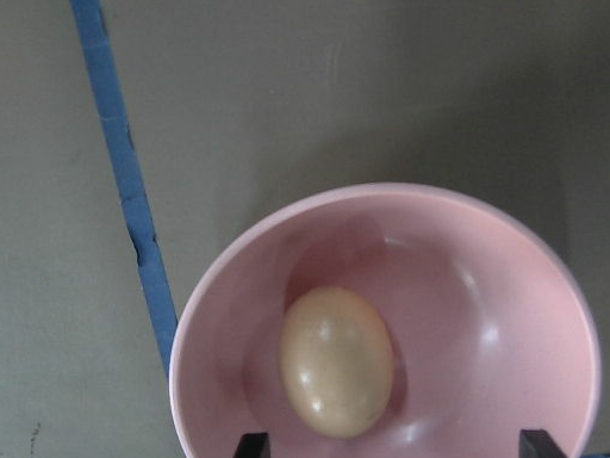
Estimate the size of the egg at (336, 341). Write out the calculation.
Physical size ≈ 5.5 cm
Edges: (336, 286), (336, 437)
Size in the image = 437 − 286 = 151 px
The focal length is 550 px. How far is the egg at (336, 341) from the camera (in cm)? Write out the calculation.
Distance = focal length × physical size / size in the image = 550 × 5.5 / 151 = 20.0 cm
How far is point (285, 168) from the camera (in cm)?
20.4
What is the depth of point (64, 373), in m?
0.229
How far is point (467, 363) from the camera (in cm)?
21.4
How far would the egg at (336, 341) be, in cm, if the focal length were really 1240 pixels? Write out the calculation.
Distance = focal length × physical size / size in the image = 1240 × 5.5 / 151 = 45.2 cm
